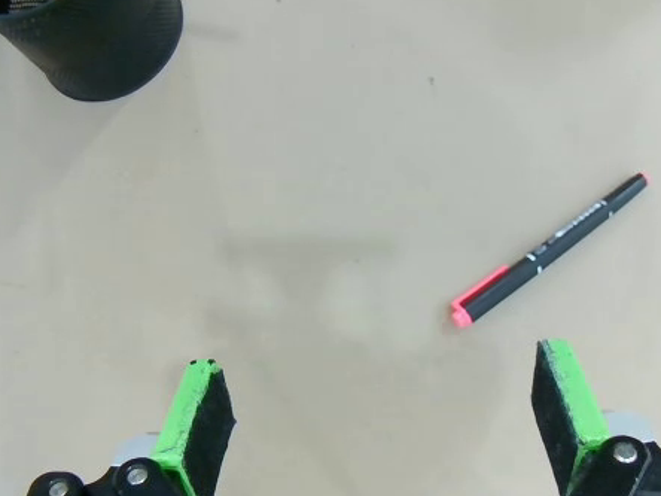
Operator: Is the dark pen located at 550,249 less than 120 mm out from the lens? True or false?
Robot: False
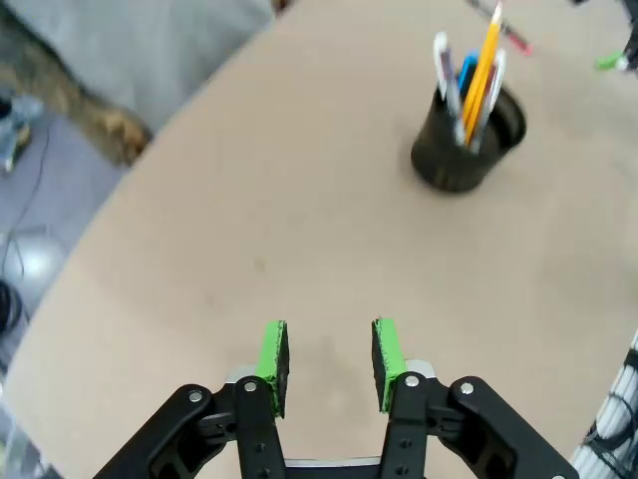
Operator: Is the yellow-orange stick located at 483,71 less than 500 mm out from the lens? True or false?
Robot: True
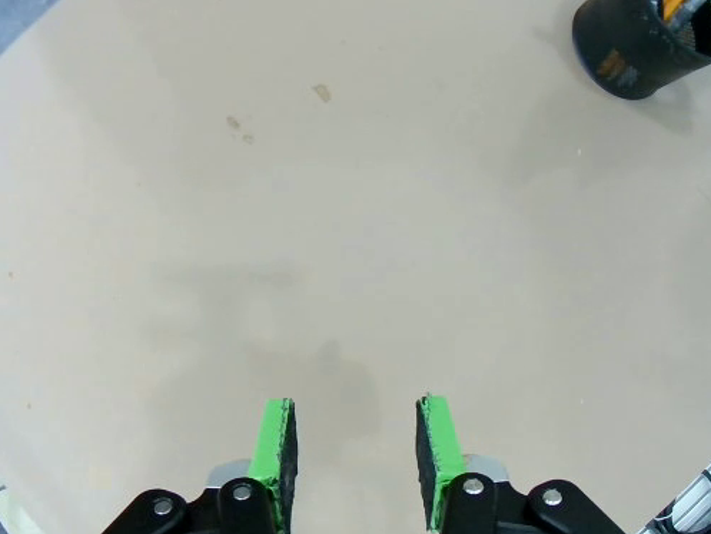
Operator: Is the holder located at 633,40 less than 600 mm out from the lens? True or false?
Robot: True
